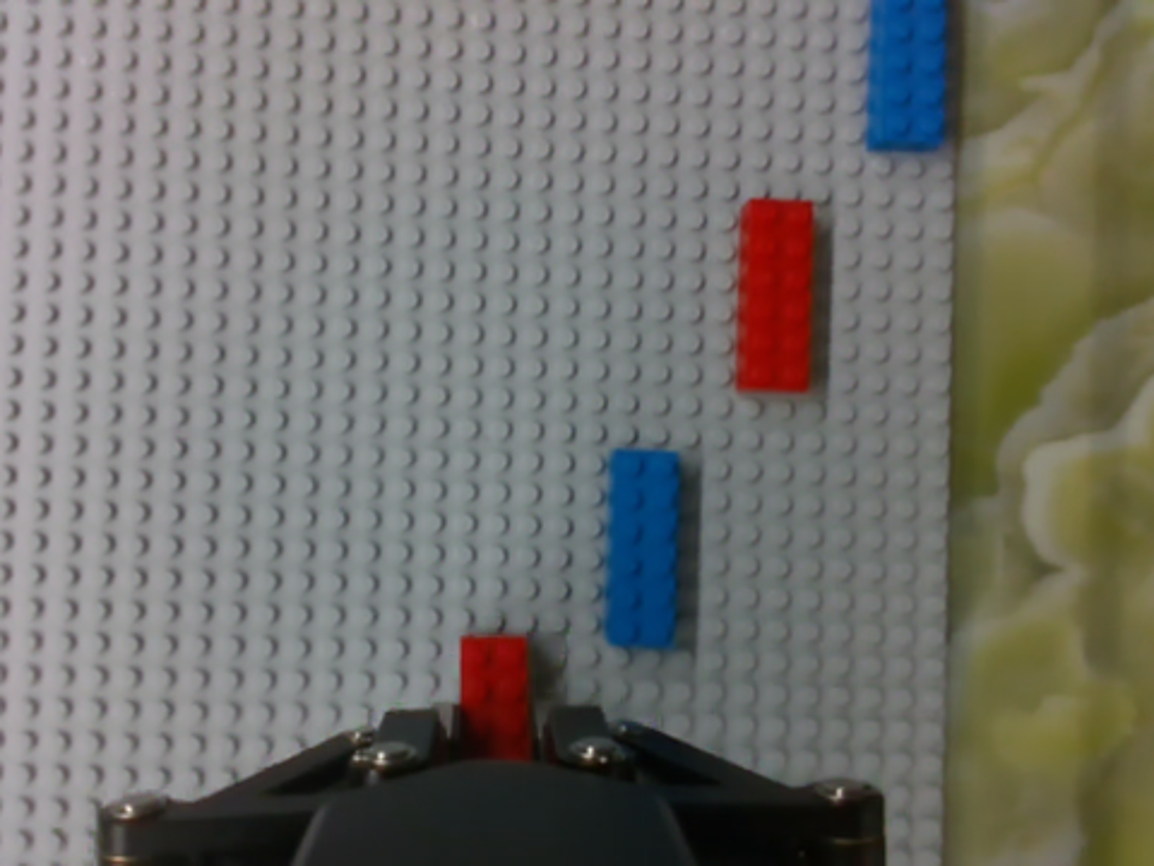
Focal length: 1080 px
- open gripper how much for the blue brick at pixel (645, 547)?
- 0.017m
- What's the z-distance of the blue brick at pixel (645, 547) from the camera?
- 0.261m
- Tell me the actual length of the blue brick at pixel (645, 547).
- 0.047m
- How far into the scene is the small red brick at pixel (496, 694), counting from the camera?
- 0.246m
